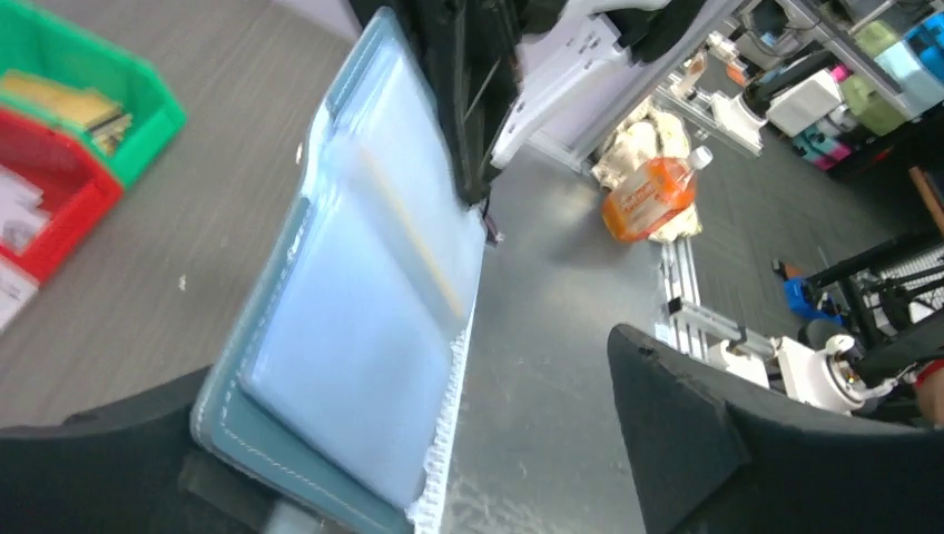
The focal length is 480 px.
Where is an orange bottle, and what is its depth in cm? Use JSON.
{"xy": [654, 195], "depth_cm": 79.5}
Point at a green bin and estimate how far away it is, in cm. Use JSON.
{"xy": [50, 49], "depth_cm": 49.3}
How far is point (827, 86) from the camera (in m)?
3.93
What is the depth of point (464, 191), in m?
0.20
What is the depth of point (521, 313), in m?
0.69
